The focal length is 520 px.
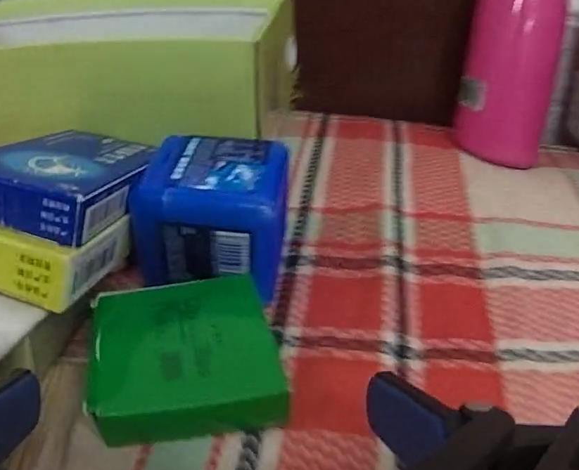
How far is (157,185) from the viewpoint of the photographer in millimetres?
194

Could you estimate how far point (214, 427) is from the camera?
16.0cm

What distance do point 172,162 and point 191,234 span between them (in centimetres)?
3.3

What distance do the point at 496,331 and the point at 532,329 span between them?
19 millimetres

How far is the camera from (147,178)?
0.197m

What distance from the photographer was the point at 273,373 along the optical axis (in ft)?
0.541

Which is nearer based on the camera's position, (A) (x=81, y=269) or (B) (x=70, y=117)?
(A) (x=81, y=269)

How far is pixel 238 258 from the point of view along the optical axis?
0.656 feet

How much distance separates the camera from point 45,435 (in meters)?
0.154

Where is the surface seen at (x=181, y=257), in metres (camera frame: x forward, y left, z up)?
(0.203, 0.042, -0.009)

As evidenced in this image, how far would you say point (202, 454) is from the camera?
0.157m

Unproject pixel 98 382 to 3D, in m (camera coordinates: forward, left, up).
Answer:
(0.155, 0.060, -0.048)

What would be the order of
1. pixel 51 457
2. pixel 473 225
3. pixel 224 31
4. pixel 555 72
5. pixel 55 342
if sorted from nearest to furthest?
pixel 51 457
pixel 55 342
pixel 473 225
pixel 555 72
pixel 224 31

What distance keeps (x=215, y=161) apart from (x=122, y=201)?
0.139ft

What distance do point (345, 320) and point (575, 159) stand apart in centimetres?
24.9

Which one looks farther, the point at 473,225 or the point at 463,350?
the point at 473,225

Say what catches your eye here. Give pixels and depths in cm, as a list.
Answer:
- blue tub (211, 207): 19.0 cm
- pink flask (520, 24): 28.8 cm
- yellow box (17, 256): 15.0 cm
- open lime-green box (74, 74): 23.4 cm
- flat green box (186, 355): 16.8 cm
- blue box (46, 186): 15.1 cm

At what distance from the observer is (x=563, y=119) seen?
15.39 inches
